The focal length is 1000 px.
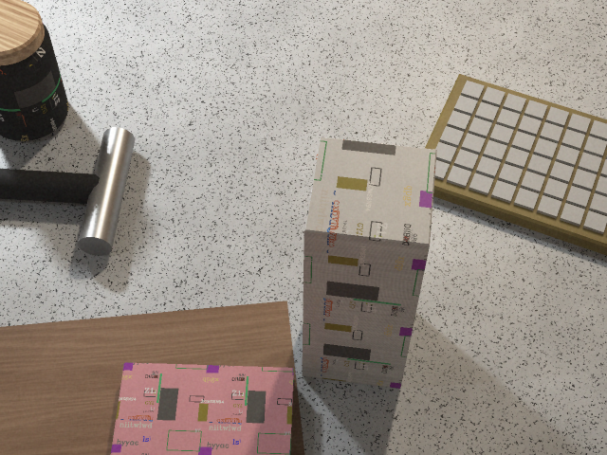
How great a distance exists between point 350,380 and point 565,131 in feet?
0.972

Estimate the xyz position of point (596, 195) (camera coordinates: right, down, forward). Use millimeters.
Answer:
(236, -26, 805)

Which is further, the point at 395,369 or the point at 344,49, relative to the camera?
the point at 344,49

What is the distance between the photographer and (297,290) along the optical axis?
772 millimetres

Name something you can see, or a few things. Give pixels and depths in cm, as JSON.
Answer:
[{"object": "box", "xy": [364, 259], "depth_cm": 59.0}]

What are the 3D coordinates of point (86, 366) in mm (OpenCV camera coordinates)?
(-160, 102, 734)

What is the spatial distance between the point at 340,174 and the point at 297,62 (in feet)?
1.102

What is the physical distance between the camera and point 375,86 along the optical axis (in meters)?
0.893

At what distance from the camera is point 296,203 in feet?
2.688

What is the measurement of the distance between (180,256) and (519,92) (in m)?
0.330

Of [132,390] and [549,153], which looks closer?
[132,390]

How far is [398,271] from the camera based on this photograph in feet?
1.955

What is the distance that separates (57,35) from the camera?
92.6cm

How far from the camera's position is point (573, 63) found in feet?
2.987

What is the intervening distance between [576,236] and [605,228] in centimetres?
2.5

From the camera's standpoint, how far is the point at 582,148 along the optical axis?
2.745ft

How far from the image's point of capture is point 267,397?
2.300ft

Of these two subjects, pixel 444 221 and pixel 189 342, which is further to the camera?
pixel 444 221
